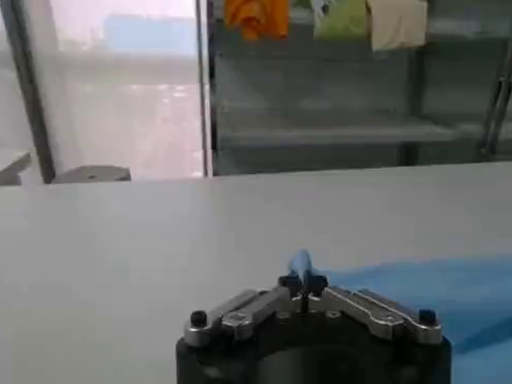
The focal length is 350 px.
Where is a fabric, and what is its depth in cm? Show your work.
Pixel: (260, 16)
Edges: (225, 20), (288, 20)
Size in pixels = 288 − 225 = 63 px
True size ≈ 17.8 cm
Depth = focal length × true size / size in pixels = 350 × 17.8 / 63 = 98.9 cm
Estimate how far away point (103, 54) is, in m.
1.408
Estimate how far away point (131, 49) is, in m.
1.414
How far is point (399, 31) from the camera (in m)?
1.075
